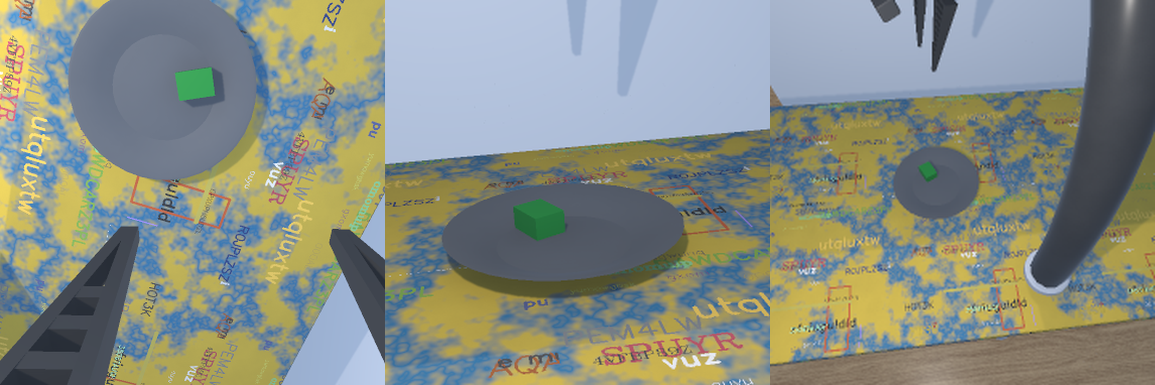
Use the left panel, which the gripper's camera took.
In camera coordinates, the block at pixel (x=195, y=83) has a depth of 35.6 cm.
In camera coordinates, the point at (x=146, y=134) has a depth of 39.5 cm.
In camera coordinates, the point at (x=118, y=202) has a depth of 42.9 cm.
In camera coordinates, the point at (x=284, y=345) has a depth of 50.2 cm.
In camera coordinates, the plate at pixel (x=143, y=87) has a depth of 37.7 cm.
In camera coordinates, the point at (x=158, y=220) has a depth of 43.7 cm.
